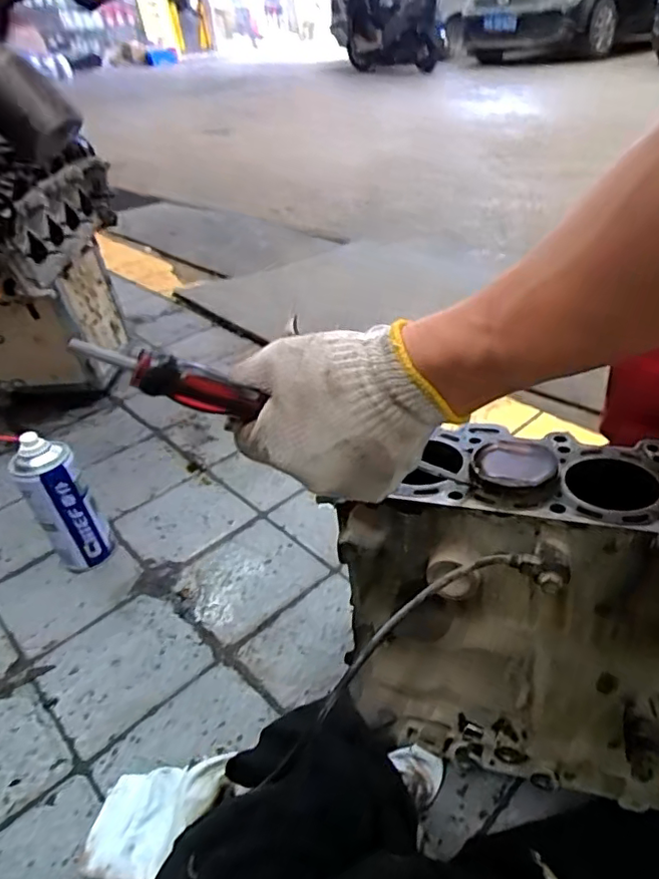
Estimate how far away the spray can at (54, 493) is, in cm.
69.5
